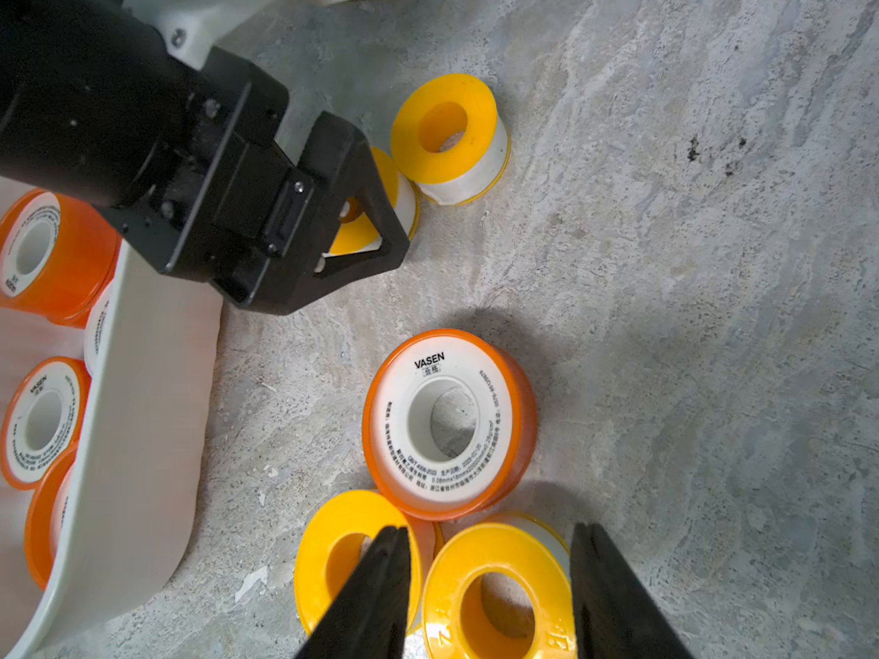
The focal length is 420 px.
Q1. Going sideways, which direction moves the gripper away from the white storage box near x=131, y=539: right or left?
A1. right

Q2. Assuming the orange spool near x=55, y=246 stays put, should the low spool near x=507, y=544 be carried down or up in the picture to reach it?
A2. up

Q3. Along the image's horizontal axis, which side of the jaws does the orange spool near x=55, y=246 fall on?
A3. left

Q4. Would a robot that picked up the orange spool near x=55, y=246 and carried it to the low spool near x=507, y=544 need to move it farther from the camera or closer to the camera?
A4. closer

